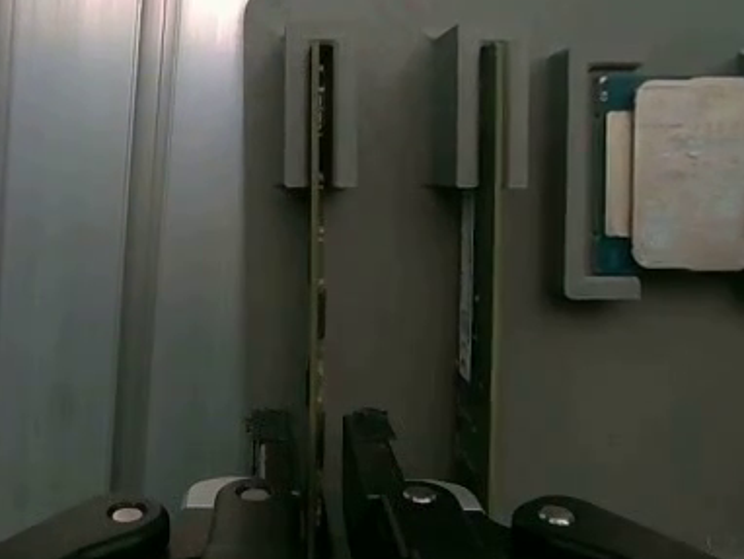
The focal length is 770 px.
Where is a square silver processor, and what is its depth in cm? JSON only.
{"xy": [717, 139], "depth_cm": 17.1}
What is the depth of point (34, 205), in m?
0.191
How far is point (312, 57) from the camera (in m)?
0.159
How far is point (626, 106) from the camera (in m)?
0.172
